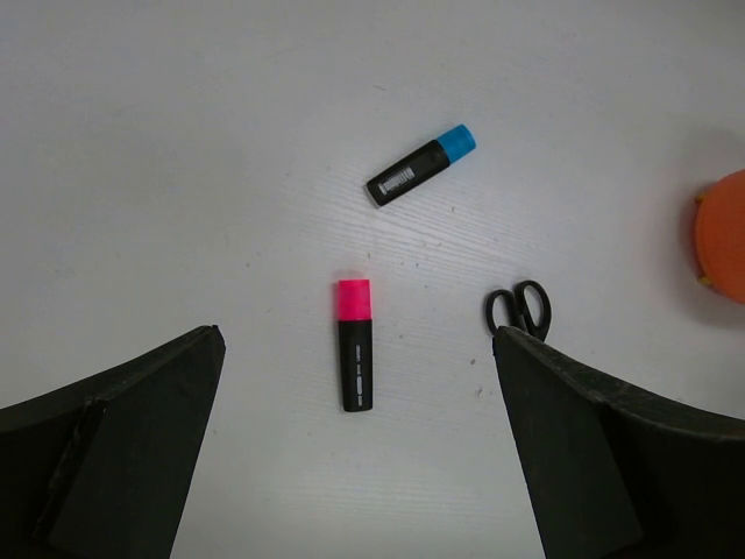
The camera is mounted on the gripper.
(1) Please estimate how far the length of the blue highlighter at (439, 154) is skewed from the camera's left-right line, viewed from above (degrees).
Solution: ~35°
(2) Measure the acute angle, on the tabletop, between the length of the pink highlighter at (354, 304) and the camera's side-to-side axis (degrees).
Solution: ~89°
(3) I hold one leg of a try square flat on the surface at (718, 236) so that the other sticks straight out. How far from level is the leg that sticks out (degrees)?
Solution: ~7°
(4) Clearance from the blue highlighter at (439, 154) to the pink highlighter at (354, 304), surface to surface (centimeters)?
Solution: ~6.4 centimeters
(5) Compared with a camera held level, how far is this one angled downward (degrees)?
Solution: ~73°
